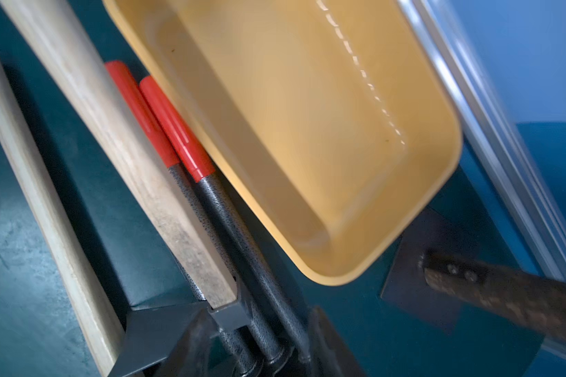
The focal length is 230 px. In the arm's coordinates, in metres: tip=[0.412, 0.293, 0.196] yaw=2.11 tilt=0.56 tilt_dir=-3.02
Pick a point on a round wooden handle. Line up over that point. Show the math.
Round wooden handle: at (31, 170)
Spot straight below the gripper: (219, 250)
Gap right in the picture ≈ -0.179 m
Gap up in the picture ≈ 0.076 m
Picture right, in the arm's axes = (cos(yaw), sin(yaw)) = (cos(2.11), sin(2.11)) = (-0.513, 0.858)
Picture up, in the arm's axes = (-sin(yaw), cos(yaw)) = (-0.858, -0.513)
Move = gap right · picture right + gap up · picture up = -0.179 · (-0.513, 0.858) + 0.076 · (-0.858, -0.513) = (0.027, -0.193) m
Target = tip + move = (0.412, 0.293) + (0.027, -0.193) = (0.439, 0.100) m
Distance to move = √(0.027² + (-0.193)²) = 0.195 m
Lined up before moving (within 0.02 m)? 0.195 ≥ 0.02, so no
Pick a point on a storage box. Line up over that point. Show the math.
Storage box: at (316, 124)
Spot straight below the gripper: (219, 250)
Gap right in the picture ≈ 0.122 m
Gap up in the picture ≈ 0.147 m
Picture right, in the arm's axes = (cos(yaw), sin(yaw)) = (cos(2.11), sin(2.11)) = (-0.513, 0.858)
Picture up, in the arm's axes = (-sin(yaw), cos(yaw)) = (-0.858, -0.513)
Move = gap right · picture right + gap up · picture up = 0.122 · (-0.513, 0.858) + 0.147 · (-0.858, -0.513) = (-0.189, 0.029) m
Target = tip + move = (0.412, 0.293) + (-0.189, 0.029) = (0.223, 0.322) m
Distance to move = √((-0.189)² + 0.029²) = 0.191 m
Lined up before moving (within 0.02 m)? 0.191 ≥ 0.02, so no
